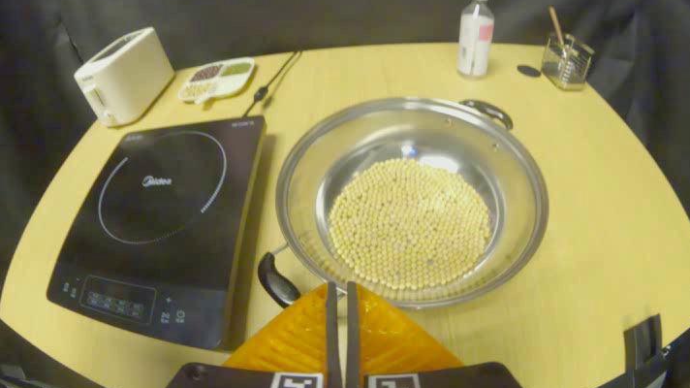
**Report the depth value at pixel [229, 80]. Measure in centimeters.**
56.9

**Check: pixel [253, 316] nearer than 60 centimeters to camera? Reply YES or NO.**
YES.

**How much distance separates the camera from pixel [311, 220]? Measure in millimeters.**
336

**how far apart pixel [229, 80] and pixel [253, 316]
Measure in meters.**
0.511

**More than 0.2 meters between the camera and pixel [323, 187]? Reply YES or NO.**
YES.

